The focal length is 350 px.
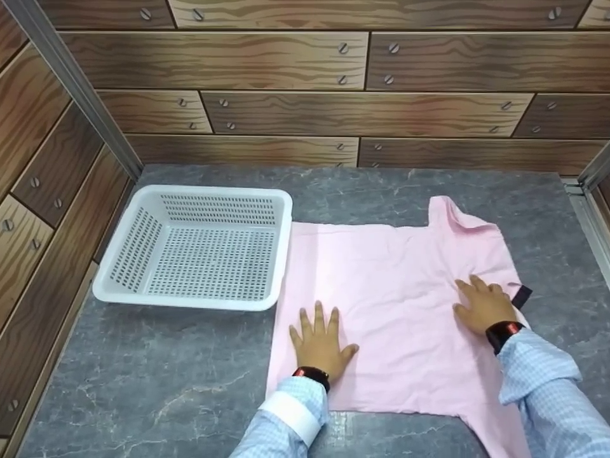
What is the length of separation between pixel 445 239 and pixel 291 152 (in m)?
0.43

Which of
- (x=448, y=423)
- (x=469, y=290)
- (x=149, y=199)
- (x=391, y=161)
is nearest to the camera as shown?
(x=448, y=423)

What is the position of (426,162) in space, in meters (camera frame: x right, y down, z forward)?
(0.312, -0.172, 0.871)

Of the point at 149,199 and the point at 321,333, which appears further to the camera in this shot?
the point at 149,199

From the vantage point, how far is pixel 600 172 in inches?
32.52

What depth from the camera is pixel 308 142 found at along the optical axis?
0.85 metres

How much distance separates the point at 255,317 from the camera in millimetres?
713

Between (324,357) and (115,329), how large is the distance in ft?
1.42

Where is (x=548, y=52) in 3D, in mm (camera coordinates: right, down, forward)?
(450, -326, 611)

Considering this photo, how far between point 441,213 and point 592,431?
49.8cm

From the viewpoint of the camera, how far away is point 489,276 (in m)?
0.71

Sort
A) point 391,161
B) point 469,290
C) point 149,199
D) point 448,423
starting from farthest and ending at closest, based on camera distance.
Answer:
point 391,161 → point 149,199 → point 469,290 → point 448,423

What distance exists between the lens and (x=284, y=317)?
70.3 centimetres

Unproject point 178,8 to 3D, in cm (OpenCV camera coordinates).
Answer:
(-22.1, -38.6, 60.7)

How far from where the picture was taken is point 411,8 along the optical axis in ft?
1.87

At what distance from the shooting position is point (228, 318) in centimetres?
71.7

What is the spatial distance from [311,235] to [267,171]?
0.758 feet

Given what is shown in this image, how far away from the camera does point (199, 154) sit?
91.9cm

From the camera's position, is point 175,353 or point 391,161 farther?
point 391,161

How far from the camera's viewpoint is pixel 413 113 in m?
0.75

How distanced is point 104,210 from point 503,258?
0.94 metres

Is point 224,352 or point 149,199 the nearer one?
point 224,352

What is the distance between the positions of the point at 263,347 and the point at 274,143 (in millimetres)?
481
